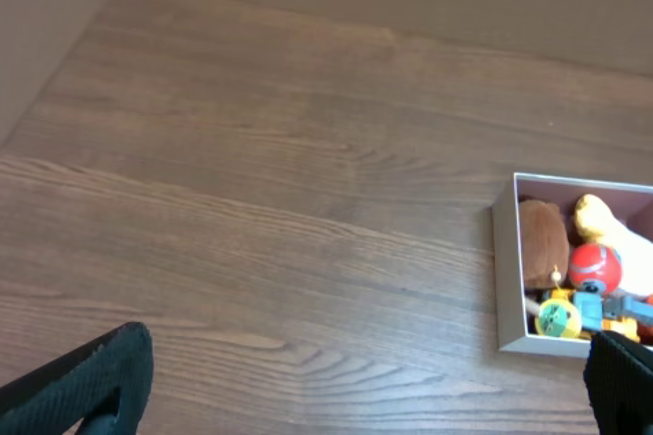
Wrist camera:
The brown toy seen at column 543, row 229 is approximately 5 centimeters in width.
Width-wise, the red ball comes in at 6 centimeters.
The red ball has a depth from the camera of 50 centimeters.
The length of the brown toy seen at column 543, row 229 is about 10 centimeters.
